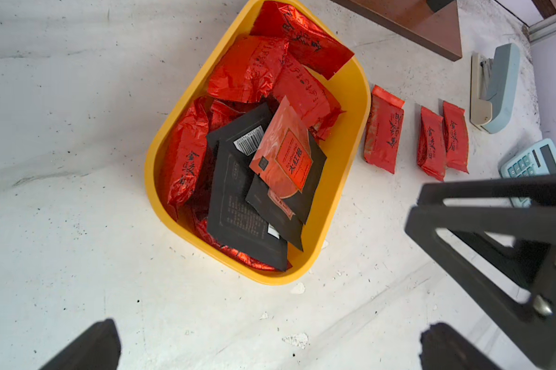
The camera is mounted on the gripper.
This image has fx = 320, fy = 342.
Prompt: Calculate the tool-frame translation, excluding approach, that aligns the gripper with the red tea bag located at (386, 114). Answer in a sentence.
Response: Move the gripper 154 millimeters right and 52 millimeters down.

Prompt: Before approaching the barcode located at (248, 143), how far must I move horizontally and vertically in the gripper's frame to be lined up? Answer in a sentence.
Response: To line the gripper up with the barcode located at (248, 143) in its own frame, it should move 22 millimeters left and 23 millimeters down.

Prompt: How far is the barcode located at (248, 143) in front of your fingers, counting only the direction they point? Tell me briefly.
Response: About 191 millimeters, forward only.

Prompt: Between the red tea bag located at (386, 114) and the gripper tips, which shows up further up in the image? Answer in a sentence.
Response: The red tea bag located at (386, 114) is further up in the image.

